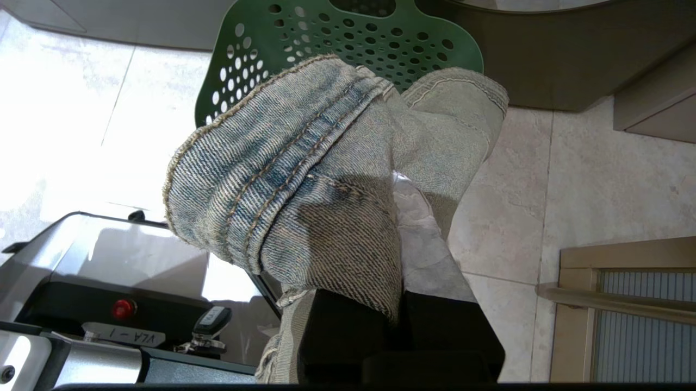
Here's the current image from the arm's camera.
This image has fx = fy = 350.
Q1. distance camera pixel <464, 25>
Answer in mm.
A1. 563 millimeters

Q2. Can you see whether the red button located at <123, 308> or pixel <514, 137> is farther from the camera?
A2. pixel <514, 137>

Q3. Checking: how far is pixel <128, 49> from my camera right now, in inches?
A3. 34.4 inches

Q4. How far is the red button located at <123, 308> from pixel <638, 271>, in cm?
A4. 77.7 centimeters

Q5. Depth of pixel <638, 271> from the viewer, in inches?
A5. 21.2 inches

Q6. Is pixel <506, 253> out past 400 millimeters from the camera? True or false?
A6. true

